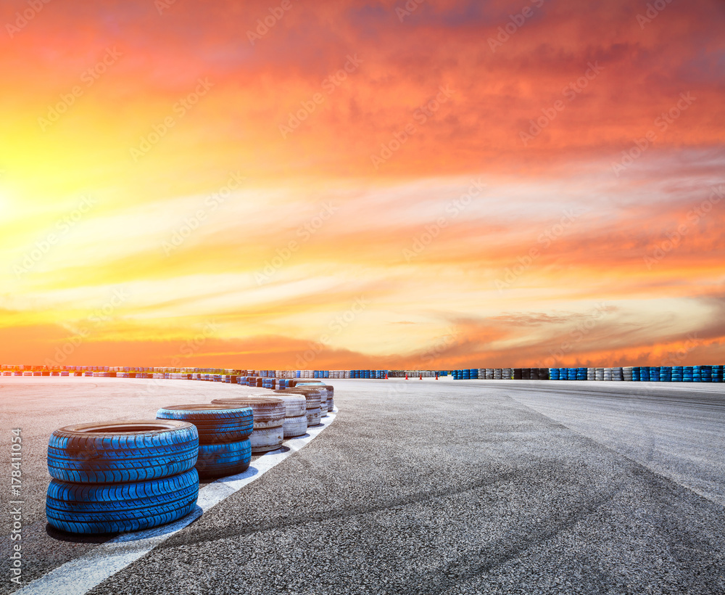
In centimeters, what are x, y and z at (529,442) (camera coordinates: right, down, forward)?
(325, 283, 984)

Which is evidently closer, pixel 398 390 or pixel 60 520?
pixel 60 520

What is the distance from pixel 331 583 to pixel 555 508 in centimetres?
299

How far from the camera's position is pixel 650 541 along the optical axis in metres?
4.54

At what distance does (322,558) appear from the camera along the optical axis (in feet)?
13.1

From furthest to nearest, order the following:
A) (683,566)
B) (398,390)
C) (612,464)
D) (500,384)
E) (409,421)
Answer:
(500,384) > (398,390) > (409,421) > (612,464) > (683,566)

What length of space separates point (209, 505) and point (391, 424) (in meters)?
7.85

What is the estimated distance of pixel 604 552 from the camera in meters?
4.26

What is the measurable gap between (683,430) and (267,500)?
431 inches

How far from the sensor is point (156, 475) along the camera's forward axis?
4832 mm

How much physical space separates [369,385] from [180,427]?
35722 mm

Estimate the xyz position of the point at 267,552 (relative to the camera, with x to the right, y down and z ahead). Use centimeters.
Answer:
(-78, 208, 412)

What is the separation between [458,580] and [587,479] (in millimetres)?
3945

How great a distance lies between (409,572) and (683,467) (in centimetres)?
609

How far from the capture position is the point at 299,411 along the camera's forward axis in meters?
10.7

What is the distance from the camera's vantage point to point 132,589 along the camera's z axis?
350 cm

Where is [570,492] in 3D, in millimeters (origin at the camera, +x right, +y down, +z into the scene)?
(2536, 2368, 6156)

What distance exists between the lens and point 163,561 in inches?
156

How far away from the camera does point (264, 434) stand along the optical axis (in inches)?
347

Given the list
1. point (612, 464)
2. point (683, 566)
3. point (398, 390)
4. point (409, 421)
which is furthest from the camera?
point (398, 390)

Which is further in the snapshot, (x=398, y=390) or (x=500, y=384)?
(x=500, y=384)

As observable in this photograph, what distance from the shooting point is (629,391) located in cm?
2958
